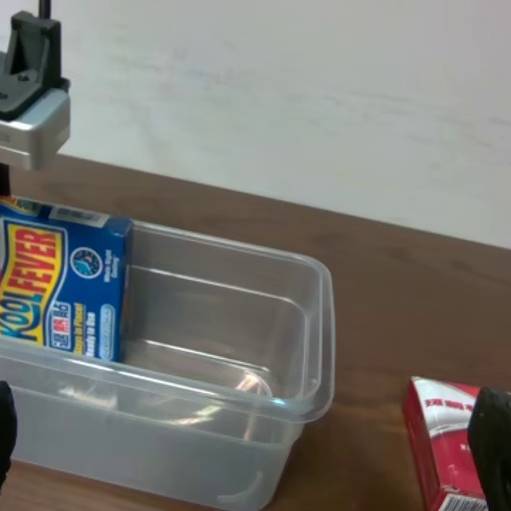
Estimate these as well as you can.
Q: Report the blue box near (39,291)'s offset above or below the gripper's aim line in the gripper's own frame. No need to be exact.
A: Down: 7 cm
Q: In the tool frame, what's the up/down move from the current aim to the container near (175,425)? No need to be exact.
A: Down: 9 cm
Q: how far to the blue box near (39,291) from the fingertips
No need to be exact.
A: Around 24 cm
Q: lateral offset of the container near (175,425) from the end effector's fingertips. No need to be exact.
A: Left: 3 cm
